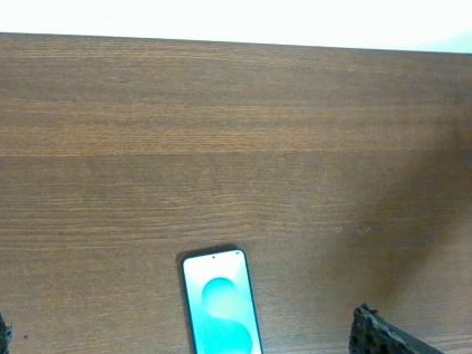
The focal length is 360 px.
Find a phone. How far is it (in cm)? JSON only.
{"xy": [218, 284], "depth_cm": 41.0}
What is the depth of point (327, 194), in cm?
46.3
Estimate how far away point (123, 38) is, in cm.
44.4
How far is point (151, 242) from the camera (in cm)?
41.3
